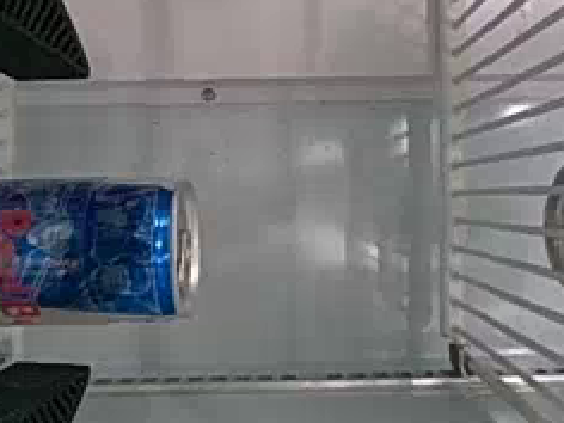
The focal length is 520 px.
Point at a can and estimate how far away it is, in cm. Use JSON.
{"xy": [70, 249], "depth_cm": 16.4}
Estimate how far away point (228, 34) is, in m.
0.33
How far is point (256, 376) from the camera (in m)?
0.32
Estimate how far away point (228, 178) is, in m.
0.34
